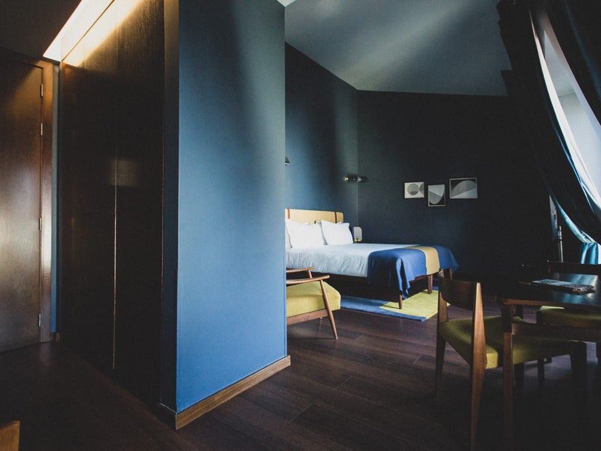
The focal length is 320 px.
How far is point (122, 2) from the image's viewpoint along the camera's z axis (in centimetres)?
219

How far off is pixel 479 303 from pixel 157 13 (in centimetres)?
232

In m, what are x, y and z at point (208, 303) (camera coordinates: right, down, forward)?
(-0.52, 0.44, 1.85)

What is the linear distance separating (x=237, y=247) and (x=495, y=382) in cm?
188

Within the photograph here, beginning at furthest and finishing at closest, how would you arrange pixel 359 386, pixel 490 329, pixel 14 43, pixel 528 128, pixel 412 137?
pixel 412 137 → pixel 528 128 → pixel 14 43 → pixel 359 386 → pixel 490 329

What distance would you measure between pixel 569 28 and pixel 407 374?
2.31 meters

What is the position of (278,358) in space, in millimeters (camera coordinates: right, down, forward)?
(-155, 949, 2312)

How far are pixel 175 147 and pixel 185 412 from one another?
54.8 inches

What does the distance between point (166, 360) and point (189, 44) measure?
171 cm

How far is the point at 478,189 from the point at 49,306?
6264mm

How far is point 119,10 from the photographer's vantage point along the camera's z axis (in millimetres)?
2233

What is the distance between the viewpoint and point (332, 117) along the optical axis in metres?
6.35

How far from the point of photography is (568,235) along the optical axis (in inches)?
175

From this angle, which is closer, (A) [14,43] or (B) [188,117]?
(B) [188,117]

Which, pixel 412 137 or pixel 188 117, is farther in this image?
pixel 412 137

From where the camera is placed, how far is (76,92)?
2.80 meters

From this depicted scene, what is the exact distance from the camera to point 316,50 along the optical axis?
18.1ft

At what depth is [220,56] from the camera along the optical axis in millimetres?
1957

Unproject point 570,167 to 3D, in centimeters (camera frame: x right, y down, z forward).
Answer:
(269, -58, 311)

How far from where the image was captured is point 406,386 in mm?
2026

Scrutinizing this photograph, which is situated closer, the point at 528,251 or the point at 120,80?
the point at 120,80

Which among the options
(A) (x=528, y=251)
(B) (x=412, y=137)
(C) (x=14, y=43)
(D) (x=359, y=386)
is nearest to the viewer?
(D) (x=359, y=386)

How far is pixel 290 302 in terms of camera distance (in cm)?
272
